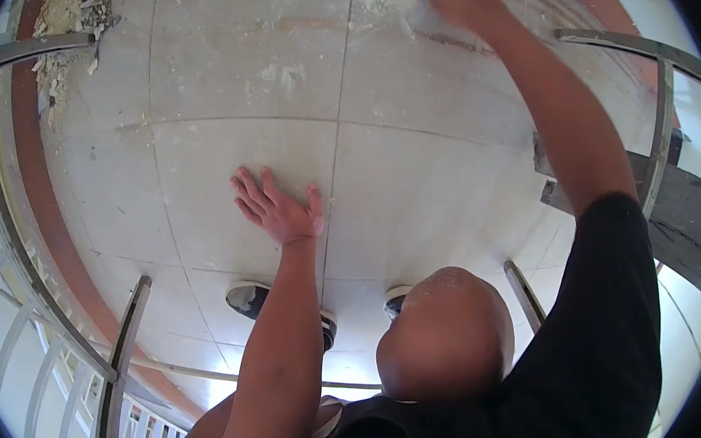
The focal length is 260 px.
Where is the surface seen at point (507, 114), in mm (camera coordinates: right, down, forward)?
(273, -176, 354)

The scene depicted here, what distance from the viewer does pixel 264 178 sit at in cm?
35.5

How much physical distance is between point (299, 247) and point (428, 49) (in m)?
0.36

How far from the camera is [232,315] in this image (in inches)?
20.68

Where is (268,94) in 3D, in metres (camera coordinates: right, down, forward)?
(-0.111, -0.170, 0.308)

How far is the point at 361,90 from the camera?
12.70 inches

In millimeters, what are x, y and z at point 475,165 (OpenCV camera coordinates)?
(221, -92, 408)

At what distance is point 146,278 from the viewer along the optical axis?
0.44 metres

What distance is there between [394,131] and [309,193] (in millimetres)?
156

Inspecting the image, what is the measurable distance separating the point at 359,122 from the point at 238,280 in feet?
1.25

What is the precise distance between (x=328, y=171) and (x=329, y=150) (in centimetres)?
3.4

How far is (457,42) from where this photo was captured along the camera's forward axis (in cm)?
29.1

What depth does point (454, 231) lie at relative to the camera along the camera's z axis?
47.4 centimetres

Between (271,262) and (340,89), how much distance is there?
0.32m

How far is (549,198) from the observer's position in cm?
35.4

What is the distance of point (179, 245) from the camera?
0.42 metres

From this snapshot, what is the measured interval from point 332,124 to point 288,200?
12.6cm

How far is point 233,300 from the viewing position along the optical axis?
1.462 ft
